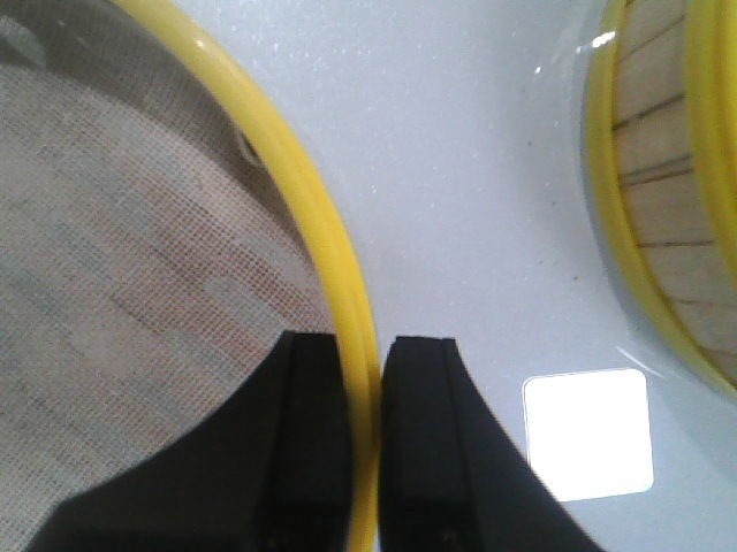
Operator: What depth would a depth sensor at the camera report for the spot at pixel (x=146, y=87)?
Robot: 6.8 inches, roughly.
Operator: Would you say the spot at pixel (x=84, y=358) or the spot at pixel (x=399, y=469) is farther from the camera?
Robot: The farther one is the spot at pixel (x=84, y=358).
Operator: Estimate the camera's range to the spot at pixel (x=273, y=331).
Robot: 6.9 inches, roughly.
